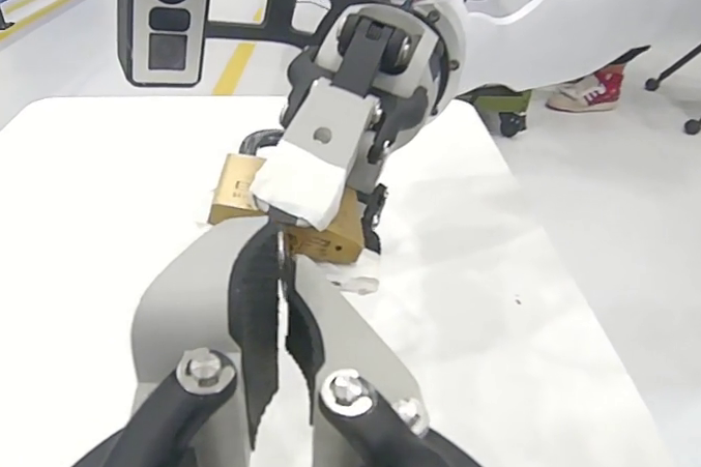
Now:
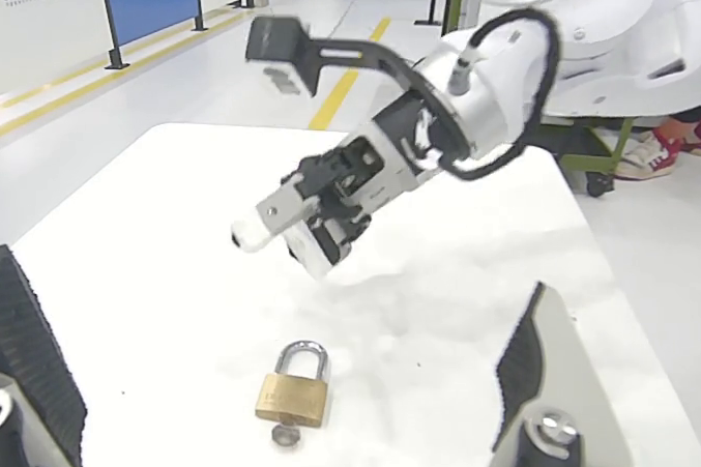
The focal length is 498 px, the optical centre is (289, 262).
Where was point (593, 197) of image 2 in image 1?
[508, 137]
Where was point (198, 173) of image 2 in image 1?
[85, 156]
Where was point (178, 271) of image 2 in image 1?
[65, 288]
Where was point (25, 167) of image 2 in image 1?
out of view
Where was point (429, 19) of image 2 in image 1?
out of view
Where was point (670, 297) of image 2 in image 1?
[585, 232]
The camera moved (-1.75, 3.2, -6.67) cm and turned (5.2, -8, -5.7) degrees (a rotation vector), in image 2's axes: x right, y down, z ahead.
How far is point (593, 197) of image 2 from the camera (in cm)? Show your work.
Same point in image 1: (508, 137)
Lens distortion: too large to triangulate
Depth ≈ 192.5 cm
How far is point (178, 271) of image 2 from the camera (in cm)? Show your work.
Same point in image 1: (65, 288)
Lens distortion: small
With the camera's turn undone = (65, 288) rotated by (-5.2, 8, 5.7) degrees = (139, 313)
Disparity in y = 313 − 271 = 42 px
Pixels from centre = 313 − 262 = 51 px
Depth = (focal length × move down − pixels from centre × move ahead) / disparity = (498 × 3.2 − 51 × (-6.67)) / 42 = (1593.6 − (-340.17)) / 42 = 1933.77 / 42 = 46.0 cm
